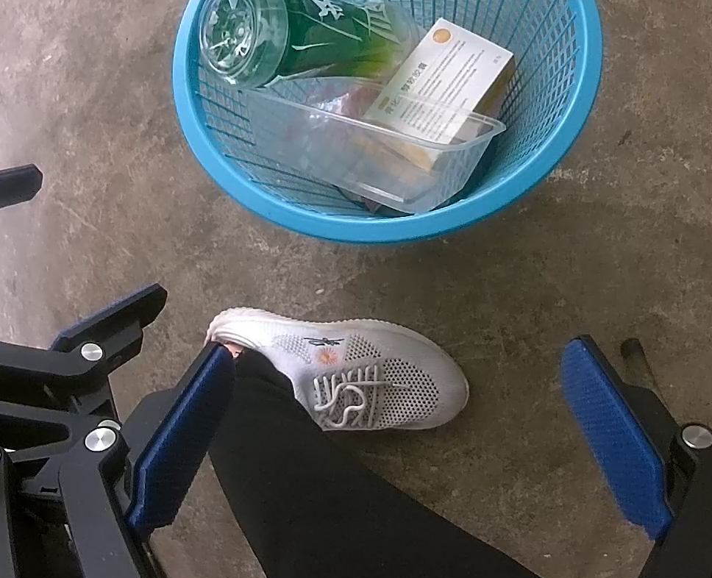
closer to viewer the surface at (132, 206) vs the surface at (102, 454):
surface at (102, 454)
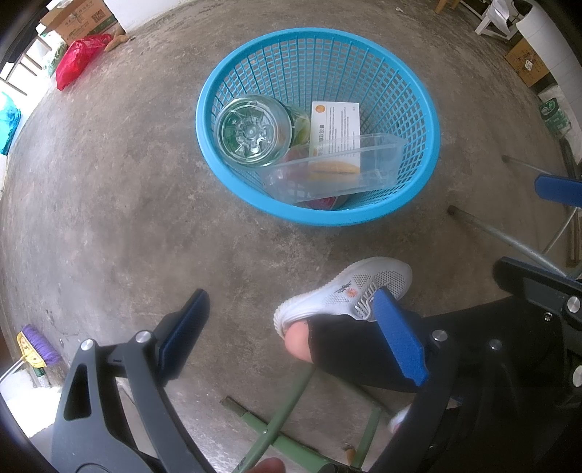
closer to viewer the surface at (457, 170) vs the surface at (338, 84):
surface at (338, 84)
